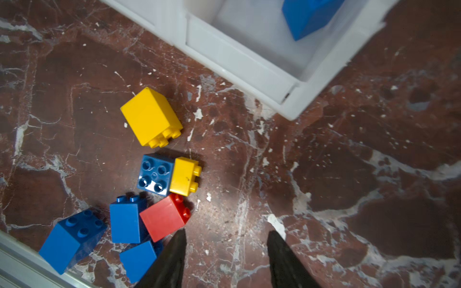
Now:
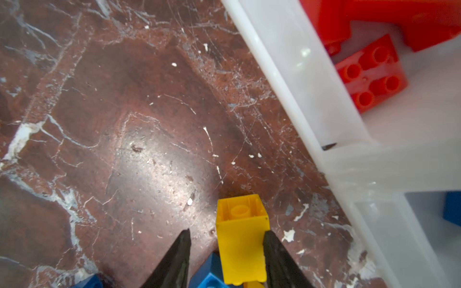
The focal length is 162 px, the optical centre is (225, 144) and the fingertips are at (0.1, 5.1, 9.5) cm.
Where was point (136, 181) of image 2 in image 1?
[89, 128]
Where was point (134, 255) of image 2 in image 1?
[106, 182]
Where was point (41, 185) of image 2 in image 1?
[38, 161]
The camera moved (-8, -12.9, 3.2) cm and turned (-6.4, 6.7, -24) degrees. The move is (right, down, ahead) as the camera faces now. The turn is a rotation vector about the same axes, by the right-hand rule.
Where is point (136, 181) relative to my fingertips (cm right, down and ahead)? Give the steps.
Same point in image 1: (89, 128)
Lens distortion: small
Without the rotation = (89, 128) rotated by (6.4, -6.7, 24) degrees = (73, 40)
Shift in y = 40 - 181 = -141 px
Pixels from centre = 40 - 144 = -104 px
Depth = (focal length × move down - pixels from centre × move ahead) / shift = (162 × (-12.9) - (-104) × 3.2) / (-141) = (-2089.8 - (-332.8)) / (-141) = -1757 / (-141) = 12.5 cm
Right of the camera ≈ -6.9 cm
Down from the camera ≈ 2.7 cm
Offset = (right, down, depth) - fingertips = (-6.9, 2.7, 12.5) - (0.1, 5.1, 9.5) = (-7.0, -2.4, 3.0) cm
Between the fingers? no
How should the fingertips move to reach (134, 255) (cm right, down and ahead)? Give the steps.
Same point in image 1: (106, 182)
Lens distortion: small
Without the rotation = (106, 182) rotated by (6.4, -6.7, 24) degrees = (73, 106)
Shift in y = 106 - 255 = -149 px
Pixels from centre = 106 - 144 = -38 px
Depth = (focal length × move down - pixels from centre × move ahead) / shift = (162 × (-12.9) - (-38) × 3.2) / (-149) = (-2089.8 - (-121.6)) / (-149) = -1968.2 / (-149) = 13.2 cm
Right of the camera ≈ -7.4 cm
Down from the camera ≈ 8.4 cm
Offset = (right, down, depth) - fingertips = (-7.4, 8.4, 13.2) - (0.1, 5.1, 9.5) = (-7.5, 3.3, 3.7) cm
Between the fingers? no
